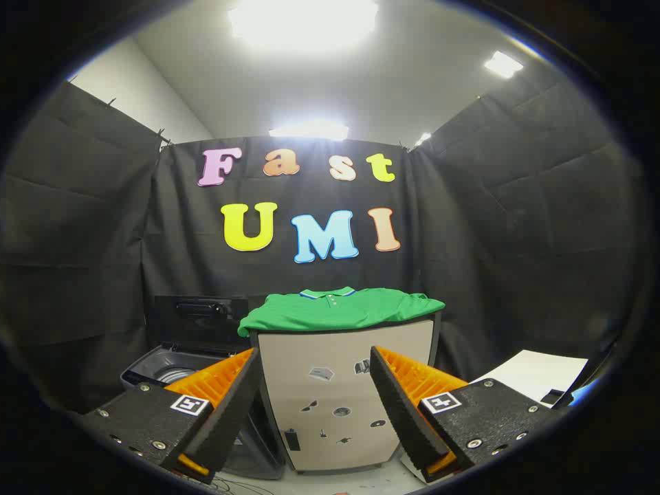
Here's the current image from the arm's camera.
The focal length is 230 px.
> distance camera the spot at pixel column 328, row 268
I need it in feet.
4.0 feet
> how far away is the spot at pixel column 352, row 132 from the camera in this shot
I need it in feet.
9.8 feet
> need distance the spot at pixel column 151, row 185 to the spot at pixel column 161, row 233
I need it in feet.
1.3 feet
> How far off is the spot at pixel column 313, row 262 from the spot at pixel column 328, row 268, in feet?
0.3 feet
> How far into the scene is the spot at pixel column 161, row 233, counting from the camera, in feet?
3.2 feet
